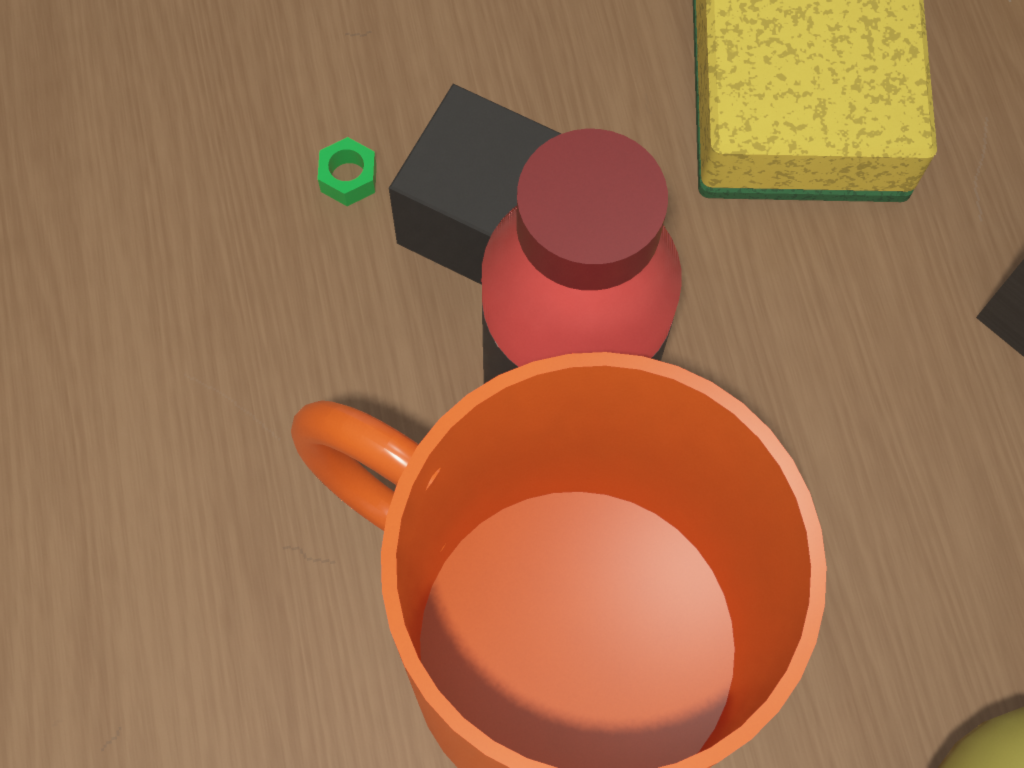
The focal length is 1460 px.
Depth to the mug located at (587, 563), please. Answer: 0.388 m.
Next, the distance between the cube located at (462, 179) and the bottle located at (581, 256). Answer: 0.113 m.
Can you tell how far the nut located at (345, 156) is from the camera? Answer: 0.428 m.
Which is more close to camera, the cube located at (462, 179) or the bottle located at (581, 256)? Answer: The bottle.
